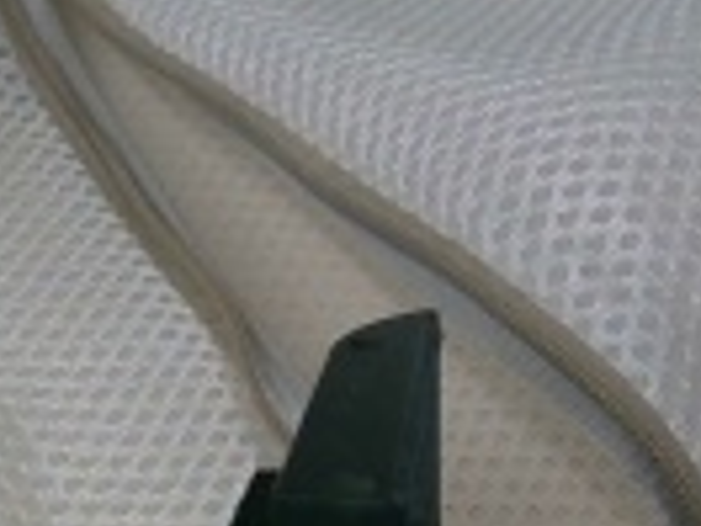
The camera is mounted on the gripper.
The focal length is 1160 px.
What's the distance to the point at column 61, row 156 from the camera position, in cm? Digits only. 21.3
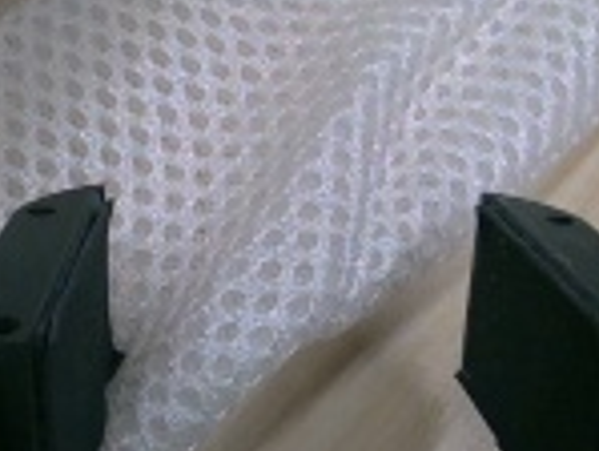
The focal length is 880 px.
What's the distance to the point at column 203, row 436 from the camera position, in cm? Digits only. 9.8
